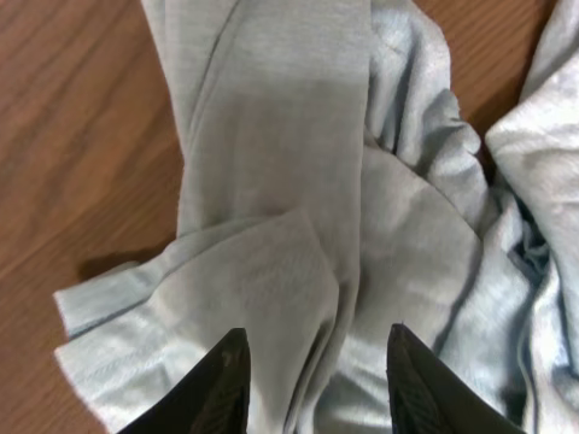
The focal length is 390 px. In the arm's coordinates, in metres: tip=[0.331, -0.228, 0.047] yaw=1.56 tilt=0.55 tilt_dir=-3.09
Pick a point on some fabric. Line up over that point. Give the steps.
Fabric: at (350, 233)
Spot straight below the gripper: (318, 340)
Gap right in the image ≈ 0.011 m
Gap up in the image ≈ 0.033 m
Image right, in the arm's axes = (cos(yaw), sin(yaw)) = (cos(1.56), sin(1.56)) = (0.011, 1.000)
Image up, in the arm's axes = (-sin(yaw), cos(yaw)) = (-1.000, 0.011)
Move = gap right * image right + gap up * image up = 0.011 * (0.011, 1.000) + 0.033 * (-1.000, 0.011) = (-0.033, 0.011) m
New position = tip + move = (0.331, -0.228) + (-0.033, 0.011) = (0.298, -0.217) m
Distance to move = sqrt((-0.033)^2 + 0.011^2) = 0.035 m
Lined up to begin with (within 0.02 m)? 0.035 >= 0.02, so no
